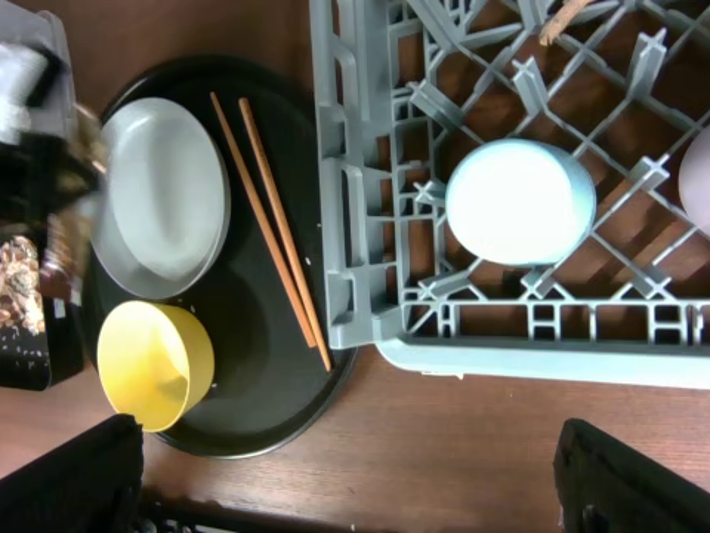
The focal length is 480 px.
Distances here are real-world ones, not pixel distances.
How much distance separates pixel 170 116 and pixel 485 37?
284mm

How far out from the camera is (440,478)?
0.366 meters

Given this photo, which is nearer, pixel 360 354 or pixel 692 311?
pixel 692 311

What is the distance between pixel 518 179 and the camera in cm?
21.9

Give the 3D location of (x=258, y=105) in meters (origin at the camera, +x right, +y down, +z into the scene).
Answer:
(-0.083, -0.137, 0.408)

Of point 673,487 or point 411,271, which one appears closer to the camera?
point 673,487

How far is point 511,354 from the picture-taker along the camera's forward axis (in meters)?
0.305

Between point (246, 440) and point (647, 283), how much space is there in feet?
1.130

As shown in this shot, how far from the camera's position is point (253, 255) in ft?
1.389

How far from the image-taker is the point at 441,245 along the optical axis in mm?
338

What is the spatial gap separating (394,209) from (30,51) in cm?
29.8

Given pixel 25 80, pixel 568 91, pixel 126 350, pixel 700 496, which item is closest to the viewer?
pixel 700 496

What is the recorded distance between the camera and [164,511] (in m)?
0.500

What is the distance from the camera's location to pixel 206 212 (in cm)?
43.9

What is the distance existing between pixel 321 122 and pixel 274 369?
0.234m

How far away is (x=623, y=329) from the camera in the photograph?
29.9 centimetres

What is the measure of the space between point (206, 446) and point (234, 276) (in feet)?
0.538

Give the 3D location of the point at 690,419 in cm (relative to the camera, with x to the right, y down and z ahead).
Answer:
(20.4, 9.3, 29.3)

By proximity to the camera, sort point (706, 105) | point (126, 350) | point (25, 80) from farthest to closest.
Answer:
point (126, 350)
point (25, 80)
point (706, 105)

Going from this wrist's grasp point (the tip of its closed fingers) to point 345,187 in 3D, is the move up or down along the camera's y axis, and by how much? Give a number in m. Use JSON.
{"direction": "up", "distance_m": 0.085}

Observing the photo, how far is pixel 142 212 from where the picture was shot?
0.477 meters

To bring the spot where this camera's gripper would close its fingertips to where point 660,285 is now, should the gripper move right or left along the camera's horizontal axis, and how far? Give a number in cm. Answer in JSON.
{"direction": "right", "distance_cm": 15.0}

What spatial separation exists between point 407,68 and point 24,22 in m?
0.421

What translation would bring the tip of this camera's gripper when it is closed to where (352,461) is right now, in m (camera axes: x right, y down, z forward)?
(0.000, 0.127, 0.304)

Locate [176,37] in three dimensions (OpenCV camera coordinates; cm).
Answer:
(-17.0, -21.7, 45.0)

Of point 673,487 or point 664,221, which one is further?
point 664,221

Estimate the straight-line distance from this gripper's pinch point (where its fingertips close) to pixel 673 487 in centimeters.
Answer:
5.4
